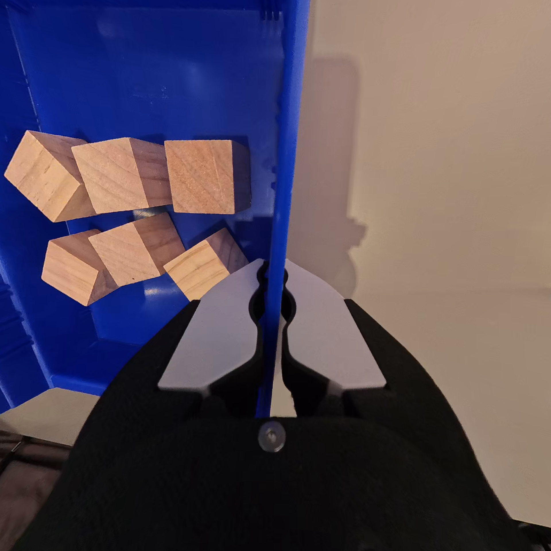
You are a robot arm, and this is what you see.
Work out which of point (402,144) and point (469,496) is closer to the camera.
Point (469,496).
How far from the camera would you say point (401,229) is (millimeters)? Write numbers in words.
One hundred sixty-six millimetres.
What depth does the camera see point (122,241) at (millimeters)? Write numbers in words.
One hundred fifty-five millimetres.
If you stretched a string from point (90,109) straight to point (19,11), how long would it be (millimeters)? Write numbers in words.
Fifty-nine millimetres.
